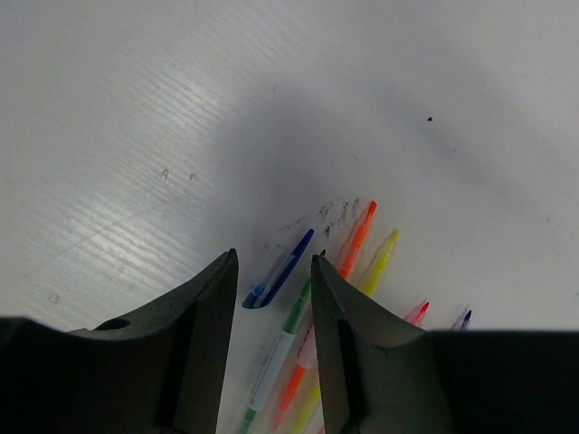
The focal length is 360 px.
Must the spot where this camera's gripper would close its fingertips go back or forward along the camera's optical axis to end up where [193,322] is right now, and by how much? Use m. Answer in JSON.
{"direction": "back", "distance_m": 0.068}

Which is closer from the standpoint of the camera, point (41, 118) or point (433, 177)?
point (41, 118)

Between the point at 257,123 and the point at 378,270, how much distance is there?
0.319ft

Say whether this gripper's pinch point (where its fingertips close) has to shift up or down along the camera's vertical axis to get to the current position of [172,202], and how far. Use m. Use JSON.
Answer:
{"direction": "up", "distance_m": 0.025}

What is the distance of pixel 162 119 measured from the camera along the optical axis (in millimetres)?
157

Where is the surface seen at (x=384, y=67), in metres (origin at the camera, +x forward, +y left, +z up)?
(0.165, -0.045, 0.071)

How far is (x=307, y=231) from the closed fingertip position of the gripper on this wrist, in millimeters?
34

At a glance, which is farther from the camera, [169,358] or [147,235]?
[147,235]

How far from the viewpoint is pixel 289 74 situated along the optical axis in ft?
0.526

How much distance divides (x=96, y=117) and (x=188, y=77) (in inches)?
1.73

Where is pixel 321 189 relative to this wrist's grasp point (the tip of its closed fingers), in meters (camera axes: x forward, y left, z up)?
(0.025, -0.022, 0.032)

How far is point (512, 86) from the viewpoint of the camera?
17.6 centimetres

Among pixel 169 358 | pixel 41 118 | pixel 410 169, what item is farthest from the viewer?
pixel 410 169

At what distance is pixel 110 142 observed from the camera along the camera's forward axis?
157 millimetres

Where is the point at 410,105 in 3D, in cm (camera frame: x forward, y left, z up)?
(17.1, -5.9, 5.5)

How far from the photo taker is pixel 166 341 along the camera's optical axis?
0.064 meters

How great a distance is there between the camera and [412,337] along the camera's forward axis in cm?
6.7

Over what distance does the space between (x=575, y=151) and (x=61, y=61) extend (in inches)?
10.05

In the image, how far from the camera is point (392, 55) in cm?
16.5

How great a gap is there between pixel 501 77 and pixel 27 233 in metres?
0.239

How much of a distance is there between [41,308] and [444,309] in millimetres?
209

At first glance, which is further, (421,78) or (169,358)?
(421,78)

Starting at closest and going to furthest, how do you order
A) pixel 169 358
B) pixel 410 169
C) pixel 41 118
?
pixel 169 358 < pixel 41 118 < pixel 410 169

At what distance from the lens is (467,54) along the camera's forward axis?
0.169m

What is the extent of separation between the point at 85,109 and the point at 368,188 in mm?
135

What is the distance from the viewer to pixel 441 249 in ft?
0.623

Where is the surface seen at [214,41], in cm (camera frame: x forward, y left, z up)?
(15.3, 3.2, 7.8)
